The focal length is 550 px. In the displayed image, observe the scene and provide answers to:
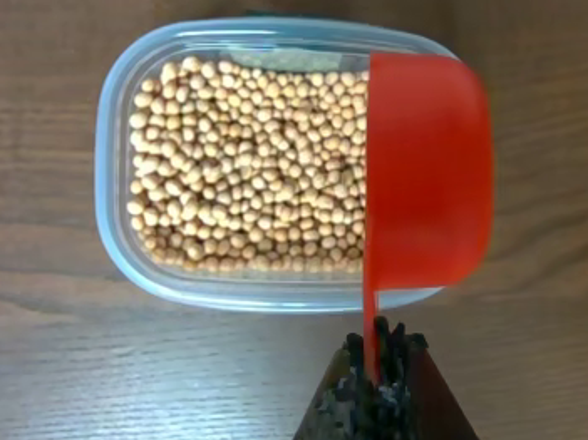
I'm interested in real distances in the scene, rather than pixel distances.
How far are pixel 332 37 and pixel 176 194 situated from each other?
94 mm

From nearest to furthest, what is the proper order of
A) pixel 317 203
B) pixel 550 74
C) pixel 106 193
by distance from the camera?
pixel 106 193, pixel 317 203, pixel 550 74

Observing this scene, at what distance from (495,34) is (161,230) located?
0.206 metres

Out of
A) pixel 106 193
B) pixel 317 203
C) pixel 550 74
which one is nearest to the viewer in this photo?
pixel 106 193

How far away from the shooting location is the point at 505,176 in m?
0.294

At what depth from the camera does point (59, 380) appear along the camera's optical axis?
30.4 cm

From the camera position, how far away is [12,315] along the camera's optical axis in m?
0.302

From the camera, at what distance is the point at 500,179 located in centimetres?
29.5

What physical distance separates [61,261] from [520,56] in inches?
10.72

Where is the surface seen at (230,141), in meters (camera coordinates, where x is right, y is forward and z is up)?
(-0.027, 0.245, 0.035)

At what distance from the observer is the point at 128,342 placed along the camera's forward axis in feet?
0.993

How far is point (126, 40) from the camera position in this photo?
29.2cm

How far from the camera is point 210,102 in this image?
243 millimetres

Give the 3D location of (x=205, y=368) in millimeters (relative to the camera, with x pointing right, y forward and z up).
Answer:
(-46, 304, -79)

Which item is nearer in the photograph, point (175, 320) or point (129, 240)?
point (129, 240)

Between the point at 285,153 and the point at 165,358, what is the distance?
132 millimetres

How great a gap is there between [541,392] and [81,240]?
0.268m

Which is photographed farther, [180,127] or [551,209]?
[551,209]

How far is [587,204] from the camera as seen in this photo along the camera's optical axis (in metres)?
0.295

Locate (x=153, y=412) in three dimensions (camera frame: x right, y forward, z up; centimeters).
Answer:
(-7.3, 30.5, -10.2)

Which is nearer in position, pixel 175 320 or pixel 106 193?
pixel 106 193

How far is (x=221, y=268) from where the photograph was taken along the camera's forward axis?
243 mm

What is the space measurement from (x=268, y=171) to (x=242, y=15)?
3.83 inches
